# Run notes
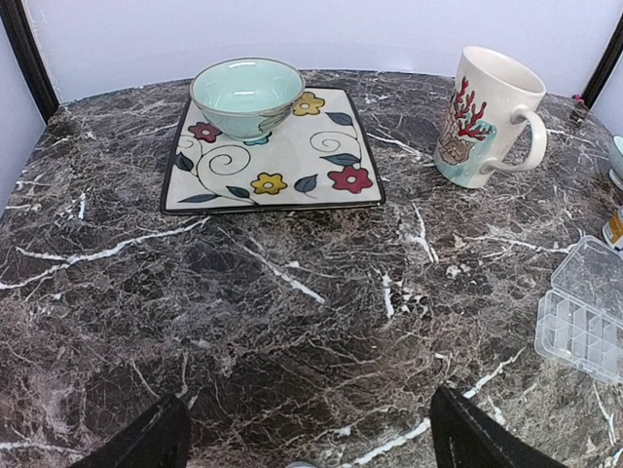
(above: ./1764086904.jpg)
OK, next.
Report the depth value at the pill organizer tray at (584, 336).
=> 22.6 centimeters
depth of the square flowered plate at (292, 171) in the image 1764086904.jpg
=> 33.2 centimeters
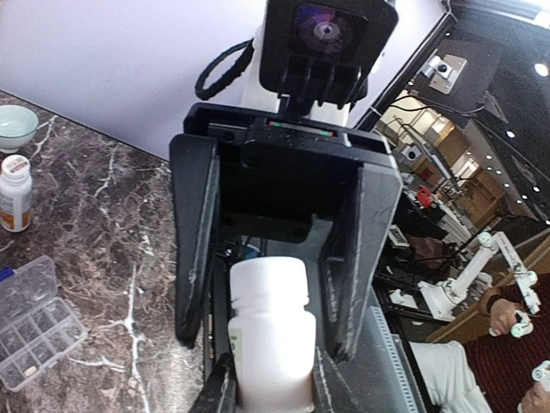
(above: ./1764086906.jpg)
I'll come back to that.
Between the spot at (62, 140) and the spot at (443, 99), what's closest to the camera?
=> the spot at (62, 140)
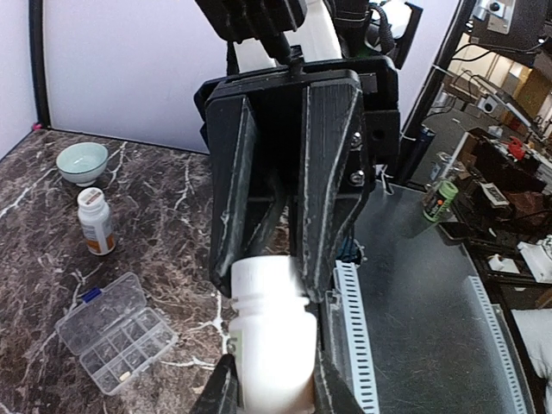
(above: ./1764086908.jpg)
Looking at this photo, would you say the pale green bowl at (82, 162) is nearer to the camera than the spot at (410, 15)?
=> no
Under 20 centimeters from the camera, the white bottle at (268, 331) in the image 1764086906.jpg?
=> yes
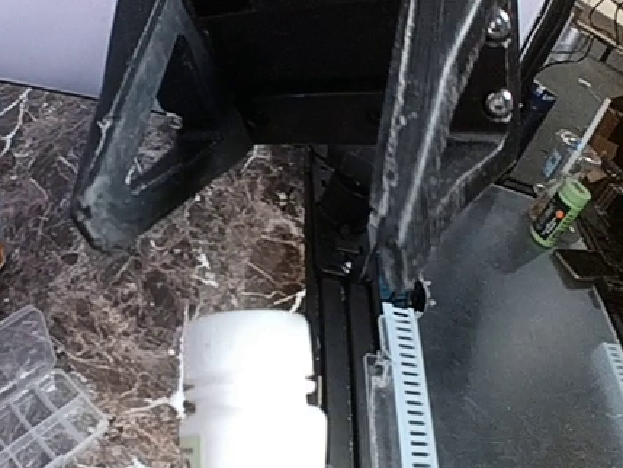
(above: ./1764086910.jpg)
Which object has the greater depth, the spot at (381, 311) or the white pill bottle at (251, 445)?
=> the spot at (381, 311)
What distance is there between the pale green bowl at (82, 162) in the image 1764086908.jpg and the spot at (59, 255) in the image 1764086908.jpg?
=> 21.9 centimeters
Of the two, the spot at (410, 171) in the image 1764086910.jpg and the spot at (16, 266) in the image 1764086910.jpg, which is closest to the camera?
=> the spot at (410, 171) in the image 1764086910.jpg
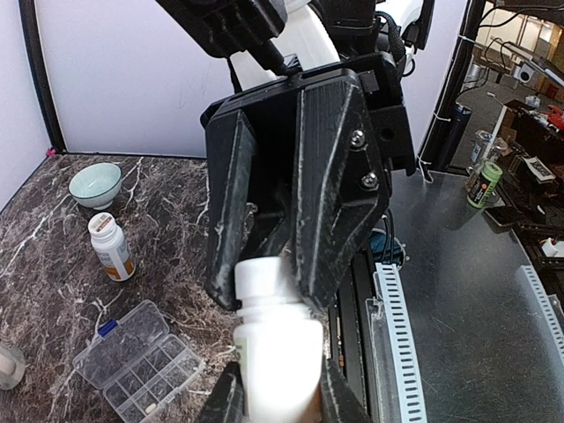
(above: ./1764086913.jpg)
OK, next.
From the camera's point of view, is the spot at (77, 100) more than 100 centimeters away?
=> no
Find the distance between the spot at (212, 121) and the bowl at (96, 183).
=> 52.3 centimeters
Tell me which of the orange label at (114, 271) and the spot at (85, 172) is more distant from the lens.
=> the spot at (85, 172)
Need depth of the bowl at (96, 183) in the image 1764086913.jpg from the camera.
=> 53.4 centimeters
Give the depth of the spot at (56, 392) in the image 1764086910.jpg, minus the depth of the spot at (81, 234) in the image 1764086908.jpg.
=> -9.6 centimeters
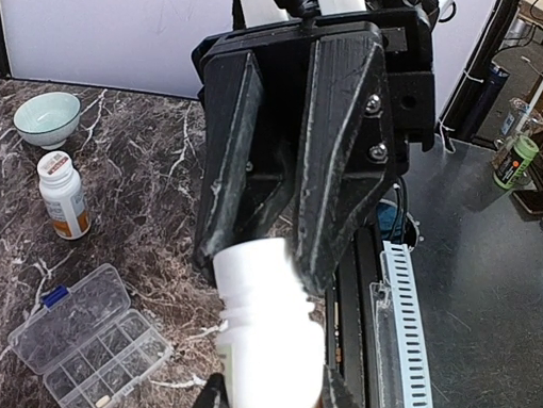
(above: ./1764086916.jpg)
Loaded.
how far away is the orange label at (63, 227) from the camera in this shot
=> 38.5 centimeters
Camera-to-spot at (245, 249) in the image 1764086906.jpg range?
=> 59.1 centimeters
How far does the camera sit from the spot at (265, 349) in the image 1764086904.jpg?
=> 23.6 centimeters
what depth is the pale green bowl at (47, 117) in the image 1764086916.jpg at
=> 49.6 centimeters
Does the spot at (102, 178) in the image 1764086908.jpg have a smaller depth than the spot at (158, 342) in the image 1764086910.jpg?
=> no
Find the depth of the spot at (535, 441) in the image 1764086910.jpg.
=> 47.3 centimeters
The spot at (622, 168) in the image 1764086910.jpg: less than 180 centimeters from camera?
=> no
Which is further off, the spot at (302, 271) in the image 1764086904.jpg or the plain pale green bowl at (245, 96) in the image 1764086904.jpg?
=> the plain pale green bowl at (245, 96) in the image 1764086904.jpg
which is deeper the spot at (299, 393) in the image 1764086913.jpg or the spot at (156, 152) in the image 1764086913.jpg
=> the spot at (156, 152) in the image 1764086913.jpg
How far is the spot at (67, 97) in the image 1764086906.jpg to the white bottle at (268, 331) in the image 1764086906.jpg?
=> 78.1 centimeters
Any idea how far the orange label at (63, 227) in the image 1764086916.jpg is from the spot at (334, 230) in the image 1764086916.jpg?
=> 38.5 centimeters
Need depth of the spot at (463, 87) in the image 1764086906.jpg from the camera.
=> 57.8 centimeters
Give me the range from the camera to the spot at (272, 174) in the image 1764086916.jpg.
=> 14.9 centimeters
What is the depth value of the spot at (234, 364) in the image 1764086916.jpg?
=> 8.0 centimeters
